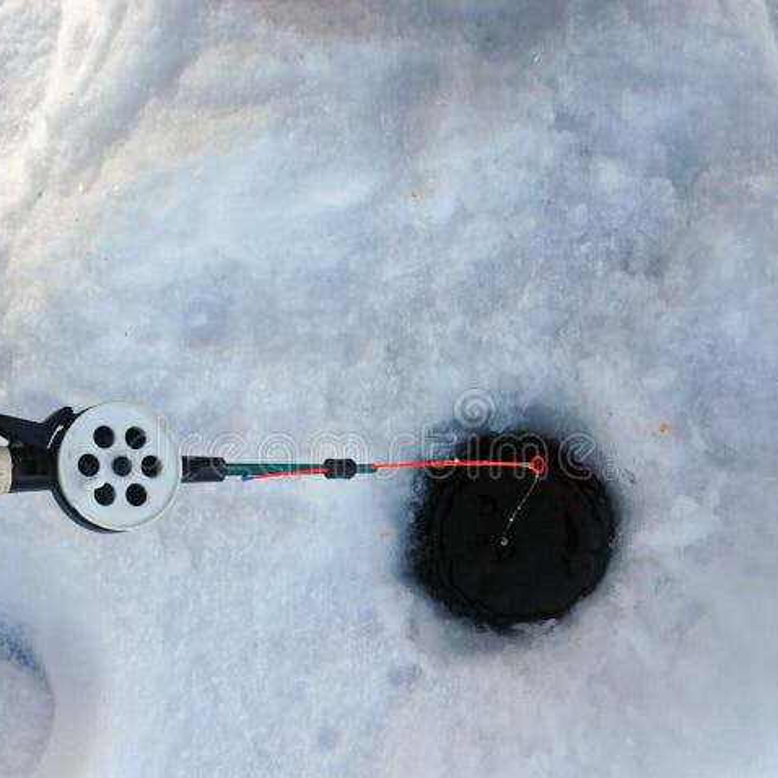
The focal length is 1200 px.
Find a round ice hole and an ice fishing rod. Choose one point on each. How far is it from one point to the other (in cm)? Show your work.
Round ice hole: pixel (520, 546), depth ≈ 79.2 cm
Ice fishing rod: pixel (137, 466), depth ≈ 58.1 cm
Offset in the image plane ≈ 22.0 cm
Depth offset = 79.2 - 58.1 = 21.1 cm
Distance = √(offset in the image plane² + depth offset²) = √(22.0² + 21.1²) = 30.5 cm
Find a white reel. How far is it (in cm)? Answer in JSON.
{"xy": [118, 466], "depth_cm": 57.9}
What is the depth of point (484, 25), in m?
0.760
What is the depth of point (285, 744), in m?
0.730
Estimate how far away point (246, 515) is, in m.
0.738
